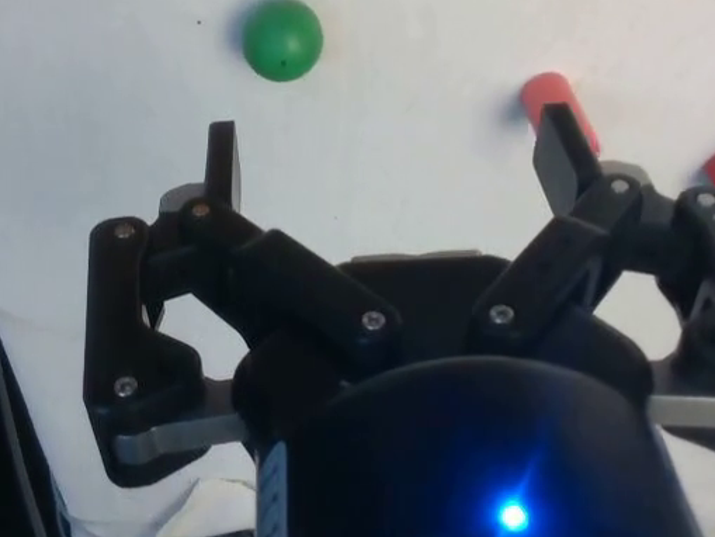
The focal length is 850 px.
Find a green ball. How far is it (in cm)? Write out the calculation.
Location: (283, 31)
Edge pixels: (243, 39), (322, 39)
Size in the image = 322 − 243 = 79 px
True size ≈ 4.2 cm
Depth = focal length × true size / size in the image = 850 × 4.2 / 79 = 45.2 cm
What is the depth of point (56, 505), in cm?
85.6
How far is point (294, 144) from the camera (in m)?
0.54
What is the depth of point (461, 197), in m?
0.58
